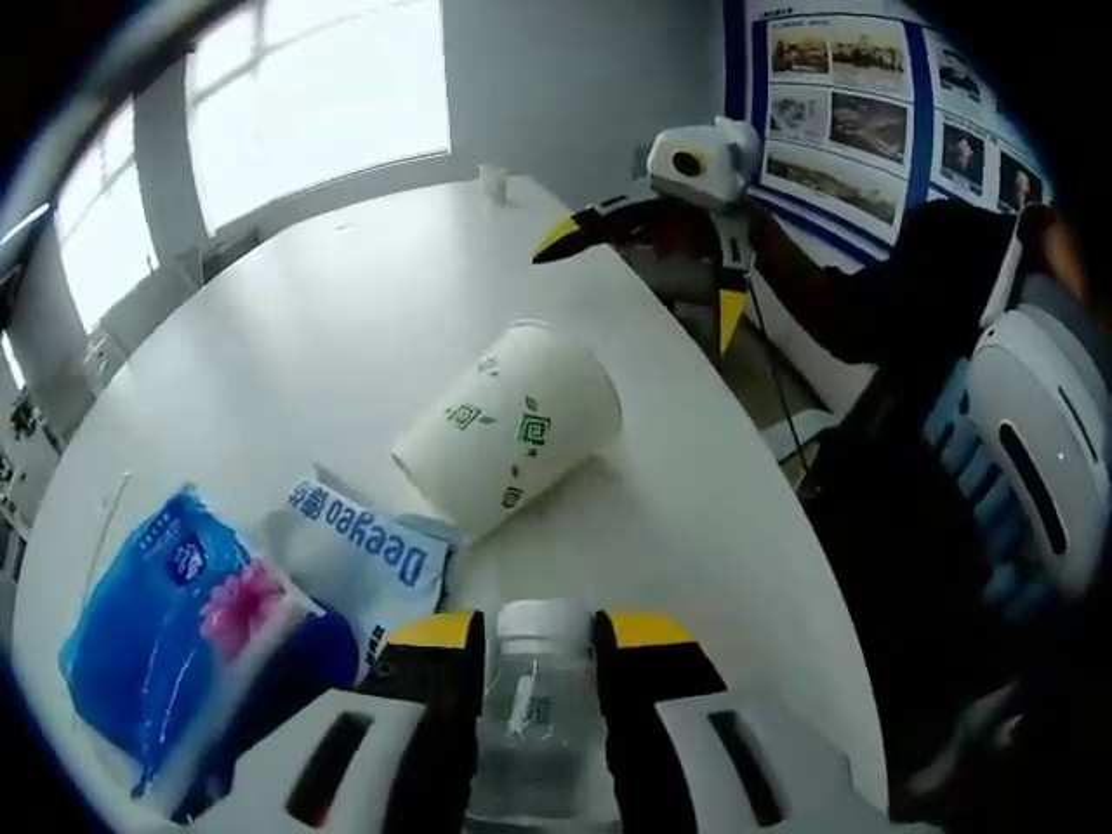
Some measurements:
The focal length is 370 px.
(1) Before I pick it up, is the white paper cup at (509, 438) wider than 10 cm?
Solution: no
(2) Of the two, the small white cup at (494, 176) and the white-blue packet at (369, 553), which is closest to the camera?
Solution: the white-blue packet
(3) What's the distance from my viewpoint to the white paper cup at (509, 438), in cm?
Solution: around 13.4 cm
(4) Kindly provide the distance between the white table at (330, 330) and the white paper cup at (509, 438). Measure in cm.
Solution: around 30.0 cm
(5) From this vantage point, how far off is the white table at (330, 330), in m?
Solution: around 0.317 m
